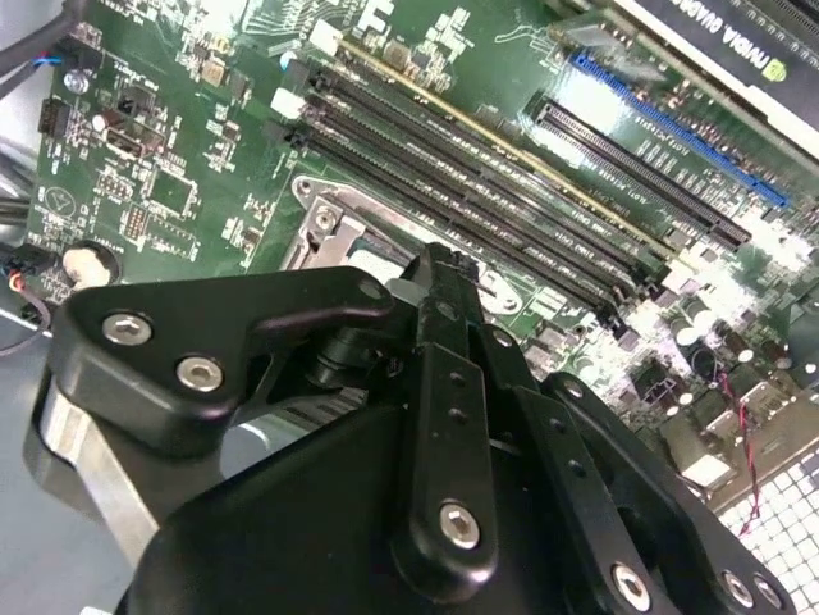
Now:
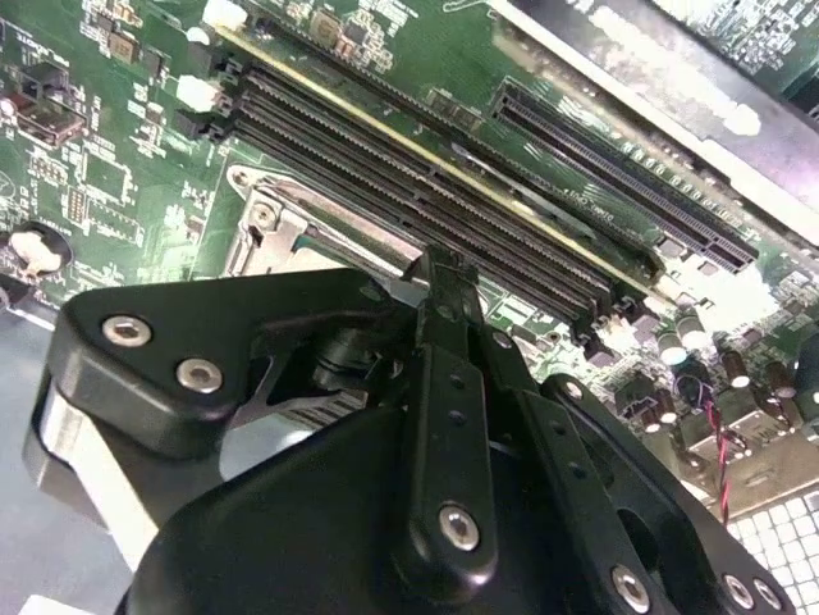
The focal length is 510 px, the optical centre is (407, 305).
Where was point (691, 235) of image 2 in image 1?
[698, 219]
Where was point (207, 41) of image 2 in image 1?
[303, 61]
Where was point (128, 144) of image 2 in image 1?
[200, 160]
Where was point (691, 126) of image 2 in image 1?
[736, 73]
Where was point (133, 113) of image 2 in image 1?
[210, 131]
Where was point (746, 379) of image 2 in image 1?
[750, 353]
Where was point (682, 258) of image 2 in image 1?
[687, 246]
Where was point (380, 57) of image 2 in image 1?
[440, 79]
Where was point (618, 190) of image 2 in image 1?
[637, 182]
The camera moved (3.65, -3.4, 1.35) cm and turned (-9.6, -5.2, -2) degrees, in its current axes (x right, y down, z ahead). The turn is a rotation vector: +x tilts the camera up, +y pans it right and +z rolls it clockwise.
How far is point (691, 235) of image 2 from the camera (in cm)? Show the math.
In image 1: (698, 219)
Lens distortion: small
Corrected for the turn = (698, 219) rotated by (9.6, 5.2, 2) degrees = (783, 132)
Parallax in y = 132 - 235 = -103 px
Pixels from centre = 132 - 305 = -173 px
Depth = (focal length * move down - pixels from centre * move ahead) / parallax = (510 * (-3.4) - (-173) * 1.35) / (-103) = (-1734 - (-233.55)) / (-103) = -1500.45 / (-103) = 14.6 cm
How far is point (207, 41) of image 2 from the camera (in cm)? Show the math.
In image 1: (303, 61)
Lens distortion: small
Corrected for the turn = (303, 61) rotated by (9.6, 5.2, 2) degrees = (353, -53)
Parallax in x = 353 - 207 = 146 px
Pixels from centre = 353 - 407 = -54 px
Depth = (focal length * move right - pixels from centre * move ahead) / parallax = (510 * 3.65 - (-54) * 1.35) / 146 = (1861.5 - (-72.9)) / 146 = 1934.4 / 146 = 13.2 cm
